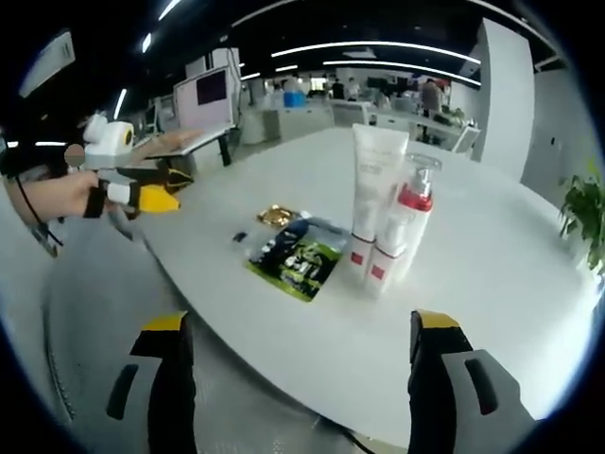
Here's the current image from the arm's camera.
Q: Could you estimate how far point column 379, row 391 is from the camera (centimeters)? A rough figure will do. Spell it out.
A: Fourteen centimetres.
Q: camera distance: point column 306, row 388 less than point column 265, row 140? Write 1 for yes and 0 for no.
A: 1
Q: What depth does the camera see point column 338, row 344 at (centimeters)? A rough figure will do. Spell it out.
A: Nineteen centimetres.
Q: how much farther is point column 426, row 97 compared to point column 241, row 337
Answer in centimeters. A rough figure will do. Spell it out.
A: Two hundred forty-nine centimetres.
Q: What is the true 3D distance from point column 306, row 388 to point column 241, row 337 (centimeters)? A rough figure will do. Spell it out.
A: Ten centimetres.
